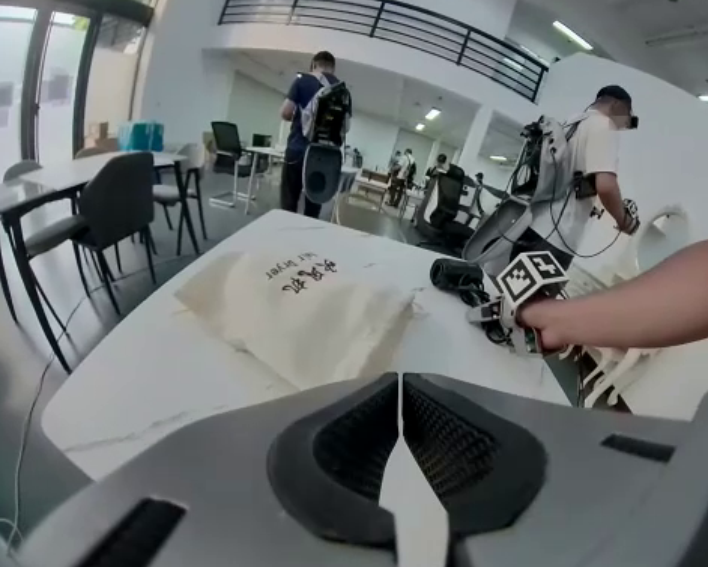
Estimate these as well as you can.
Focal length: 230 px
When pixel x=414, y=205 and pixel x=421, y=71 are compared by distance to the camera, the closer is pixel x=421, y=71.
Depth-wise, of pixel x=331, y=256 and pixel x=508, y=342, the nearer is pixel x=508, y=342.
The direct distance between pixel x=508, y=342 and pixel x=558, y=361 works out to 6.1 ft.
